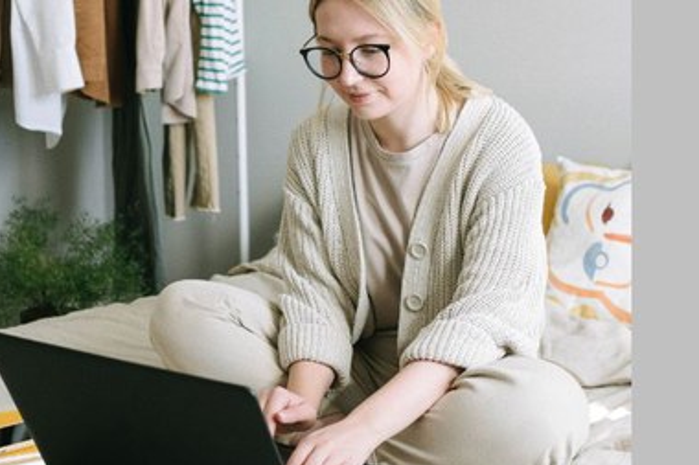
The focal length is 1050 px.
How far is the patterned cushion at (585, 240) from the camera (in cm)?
185.0
